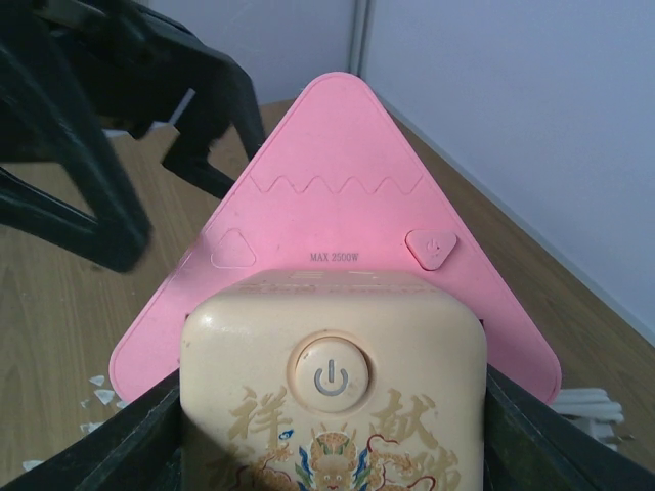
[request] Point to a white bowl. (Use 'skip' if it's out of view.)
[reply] skip
[request] depth of the pink socket near (338, 204)
A rough figure will do. (Use 'skip' if it's out of view.)
[reply] 5 in.
[request] What's the distance from my viewpoint to the spot at pixel (119, 24)? A rough figure will do.
[reply] 6 in.
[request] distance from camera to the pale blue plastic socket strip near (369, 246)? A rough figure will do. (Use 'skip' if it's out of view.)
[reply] skip
[request] Give the depth of the raised button near (432, 246) relative to the camera. A rough figure will do. (Use 'skip' if it's out of view.)
[reply] 5 in.
